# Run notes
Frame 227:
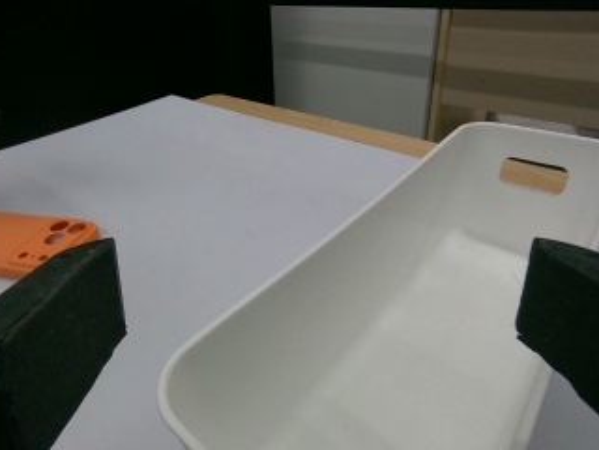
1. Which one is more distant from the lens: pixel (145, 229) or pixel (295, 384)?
Pixel (145, 229) is further.
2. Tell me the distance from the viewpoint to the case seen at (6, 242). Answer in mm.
Roughly 341 millimetres.
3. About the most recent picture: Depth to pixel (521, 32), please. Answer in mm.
Pixel (521, 32) sits about 1230 millimetres away.
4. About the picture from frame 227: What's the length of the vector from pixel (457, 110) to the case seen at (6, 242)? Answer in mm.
1519 millimetres or so.
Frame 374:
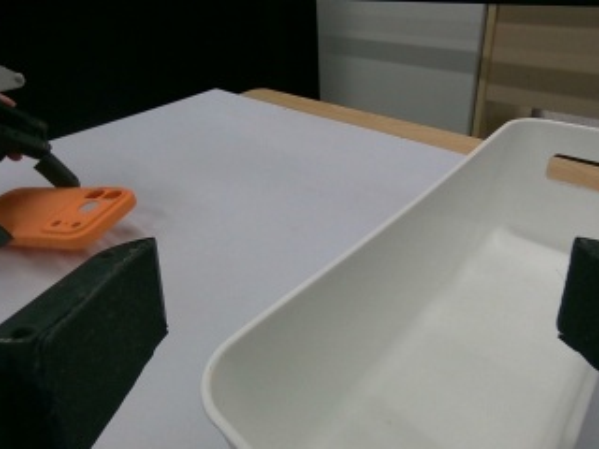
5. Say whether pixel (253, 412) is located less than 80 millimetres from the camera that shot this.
no
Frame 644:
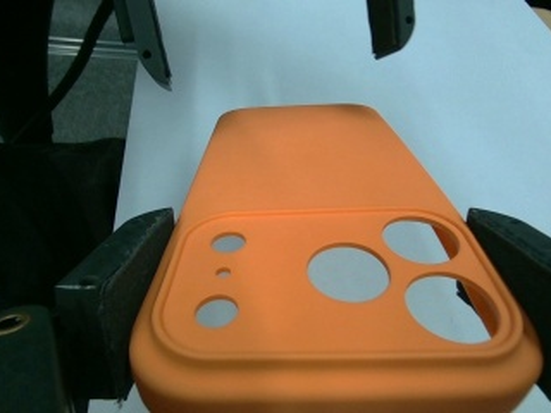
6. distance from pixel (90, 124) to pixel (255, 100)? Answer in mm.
Around 968 millimetres, point to point.
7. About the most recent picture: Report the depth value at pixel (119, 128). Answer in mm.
Roughly 1110 millimetres from the viewpoint.
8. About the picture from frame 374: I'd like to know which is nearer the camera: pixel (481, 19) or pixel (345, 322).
Pixel (345, 322).
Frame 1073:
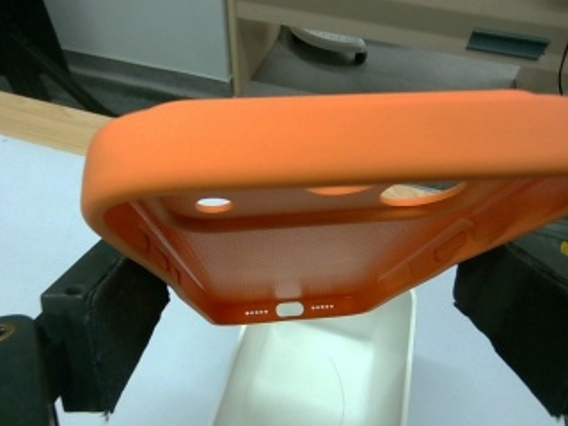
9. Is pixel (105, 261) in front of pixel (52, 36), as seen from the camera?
yes
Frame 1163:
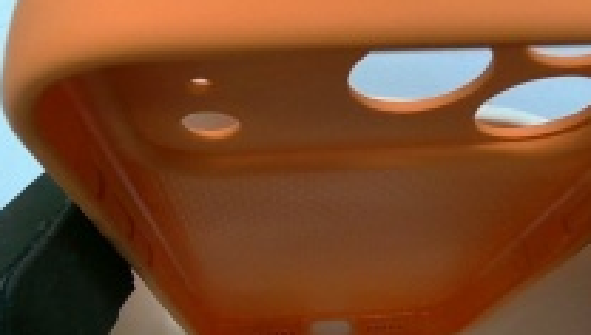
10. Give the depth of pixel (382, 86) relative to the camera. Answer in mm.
225 millimetres, roughly.
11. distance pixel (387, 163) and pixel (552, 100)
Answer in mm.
Somewhere around 173 millimetres.
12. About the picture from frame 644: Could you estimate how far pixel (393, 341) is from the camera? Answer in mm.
I'd estimate 61 millimetres.
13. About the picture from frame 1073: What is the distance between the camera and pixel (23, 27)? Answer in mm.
1279 millimetres, roughly.
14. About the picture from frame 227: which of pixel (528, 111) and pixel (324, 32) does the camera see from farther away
I think pixel (324, 32).
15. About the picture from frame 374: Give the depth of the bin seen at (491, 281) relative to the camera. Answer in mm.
275 millimetres from the camera.
